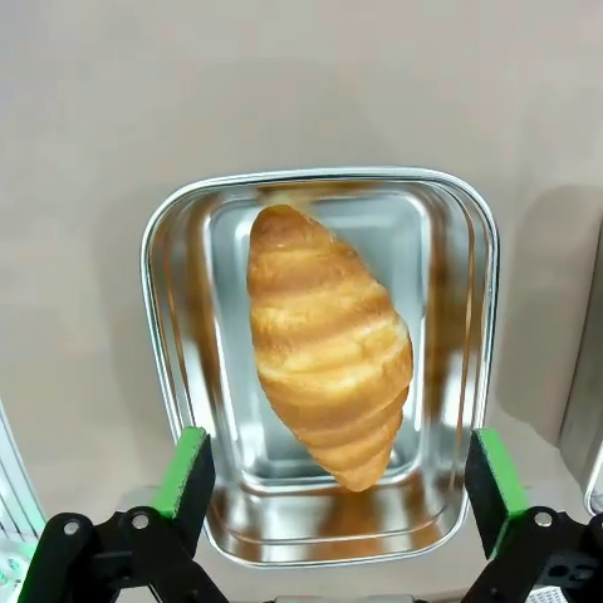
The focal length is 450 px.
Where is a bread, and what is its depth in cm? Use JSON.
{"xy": [333, 354], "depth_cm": 17.6}
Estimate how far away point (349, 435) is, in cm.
19.4
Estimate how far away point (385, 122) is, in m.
0.193
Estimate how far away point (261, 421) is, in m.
0.235
